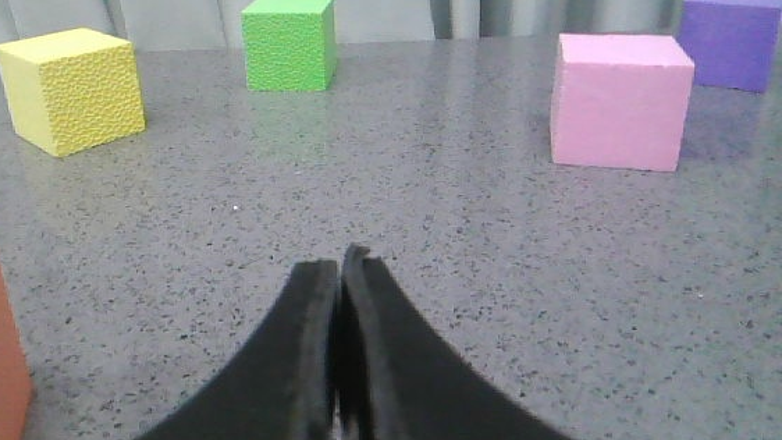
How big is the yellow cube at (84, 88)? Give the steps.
Actual size: about 8.2 cm
Edges: (9, 104), (137, 78)
Size in the image = sqrt((137 - 9)^2 + (104 - 78)^2) = 131 px
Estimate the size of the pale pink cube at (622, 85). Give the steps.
Actual size: about 7.6 cm
Edges: (617, 166), (626, 35)
Size in the image = sqrt((626 - 617)^2 + (166 - 35)^2) = 131 px
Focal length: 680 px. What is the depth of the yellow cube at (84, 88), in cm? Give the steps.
Distance from the camera = focal length * actual size / size in the image = 680 * 8.2 / 131 = 42.6 cm
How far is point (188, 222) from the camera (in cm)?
33.3
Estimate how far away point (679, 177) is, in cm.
36.1
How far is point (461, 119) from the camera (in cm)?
44.7
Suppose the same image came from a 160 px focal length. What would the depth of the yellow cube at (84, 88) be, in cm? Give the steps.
Distance from the camera = focal length * actual size / size in the image = 160 * 8.2 / 131 = 10.0 cm
